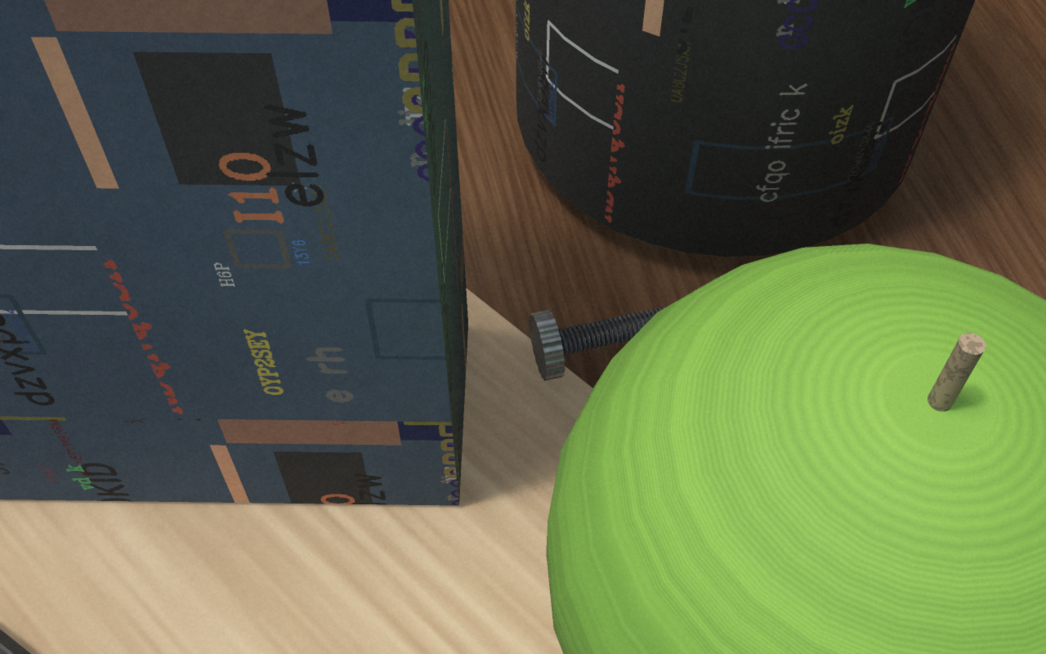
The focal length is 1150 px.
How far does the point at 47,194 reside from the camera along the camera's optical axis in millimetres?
128

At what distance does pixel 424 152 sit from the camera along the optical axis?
122 mm

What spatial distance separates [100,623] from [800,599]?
11.5cm

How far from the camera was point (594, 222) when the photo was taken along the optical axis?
0.23m

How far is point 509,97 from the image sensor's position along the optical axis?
247 mm

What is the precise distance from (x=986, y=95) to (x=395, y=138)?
17.3 cm

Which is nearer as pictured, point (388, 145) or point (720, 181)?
point (388, 145)

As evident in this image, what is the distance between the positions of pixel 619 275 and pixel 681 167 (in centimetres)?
2.9

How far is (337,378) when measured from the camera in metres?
0.16

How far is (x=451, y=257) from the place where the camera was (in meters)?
0.16

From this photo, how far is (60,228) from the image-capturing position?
0.13m

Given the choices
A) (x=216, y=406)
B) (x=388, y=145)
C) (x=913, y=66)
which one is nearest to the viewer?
(x=388, y=145)

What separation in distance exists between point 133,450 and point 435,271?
2.60 inches

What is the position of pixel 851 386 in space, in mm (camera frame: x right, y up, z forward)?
(34, -6, 118)

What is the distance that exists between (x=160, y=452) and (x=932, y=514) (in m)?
0.12

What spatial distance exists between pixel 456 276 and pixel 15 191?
6.6 cm

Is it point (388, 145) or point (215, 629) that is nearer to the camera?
point (388, 145)

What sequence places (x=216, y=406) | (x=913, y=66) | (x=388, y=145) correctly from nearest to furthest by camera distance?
1. (x=388, y=145)
2. (x=216, y=406)
3. (x=913, y=66)

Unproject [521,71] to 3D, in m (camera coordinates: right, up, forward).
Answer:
(0.000, 0.049, 0.218)

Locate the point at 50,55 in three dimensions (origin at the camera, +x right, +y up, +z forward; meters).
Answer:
(-0.046, 0.026, 0.112)

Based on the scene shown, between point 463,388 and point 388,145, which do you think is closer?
point 388,145

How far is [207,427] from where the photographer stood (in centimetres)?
16.9

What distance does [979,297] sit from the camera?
0.13 m
